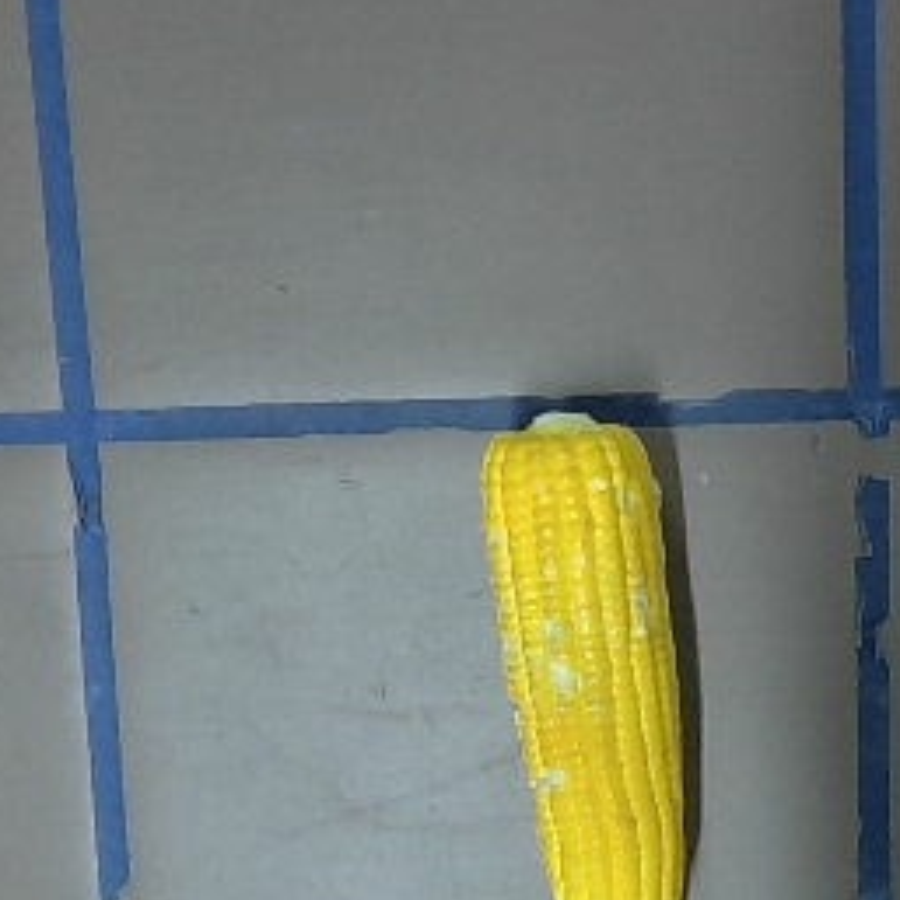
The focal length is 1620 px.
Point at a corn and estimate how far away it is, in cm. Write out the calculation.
Location: (572, 499)
Endpoints: (518, 728), (679, 713)
Span in pixels = √((679 - 518)² + (728 - 713)²) = 162 px
True span ≈ 4.6 cm
Depth = focal length · true span / span in pixels = 1620 · 4.6 / 162 = 46.0 cm
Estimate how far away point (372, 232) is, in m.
0.486
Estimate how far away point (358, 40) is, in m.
0.477
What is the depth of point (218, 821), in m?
0.517
